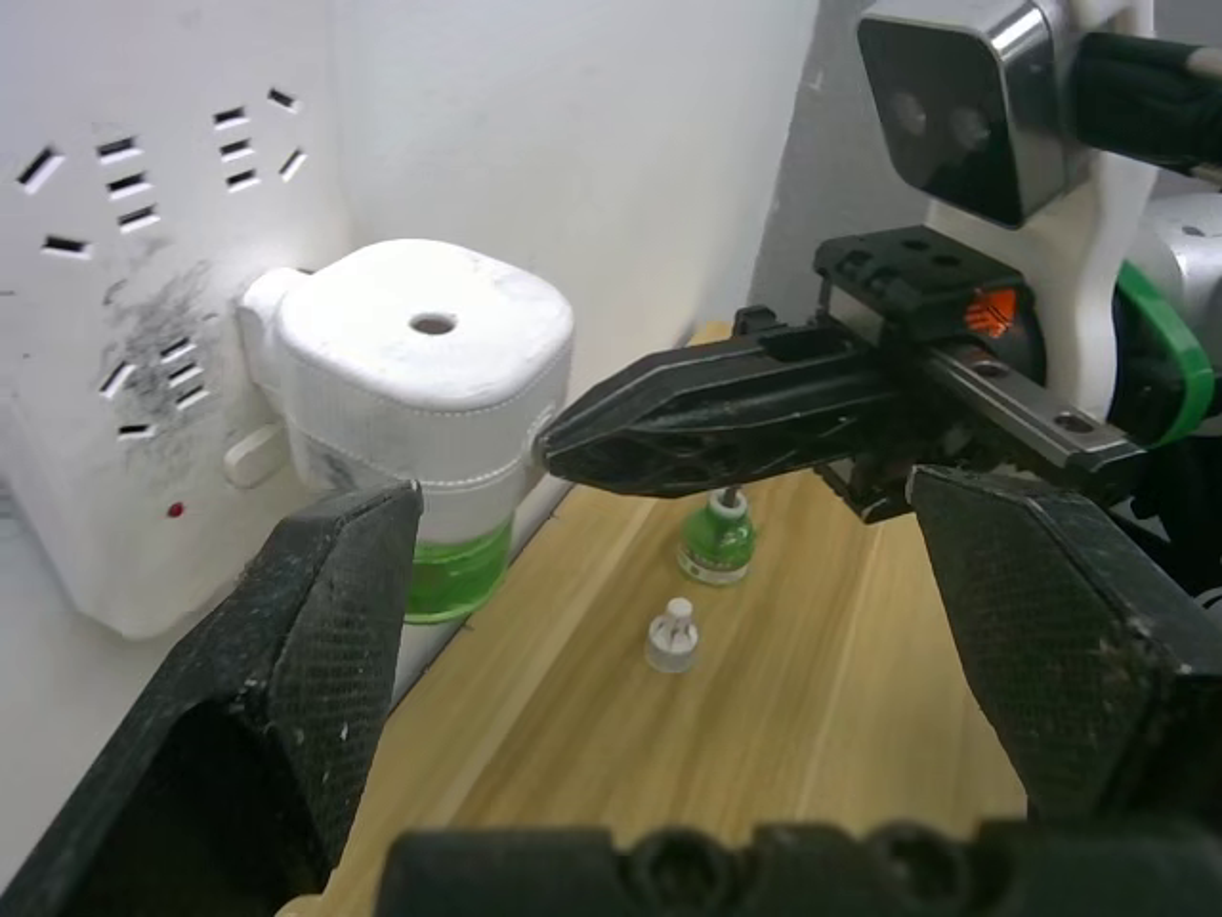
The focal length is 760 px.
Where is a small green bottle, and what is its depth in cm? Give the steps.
Pixel: (718, 539)
Opposite edges: (680, 536), (755, 536)
Size in the image = 755 - 680 = 75 px
Physical size ~ 4.2 cm
Depth = focal length * physical size / size in the image = 760 * 4.2 / 75 = 42.6 cm
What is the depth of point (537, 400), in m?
0.144
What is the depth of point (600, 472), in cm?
14.9
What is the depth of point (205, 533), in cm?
18.5
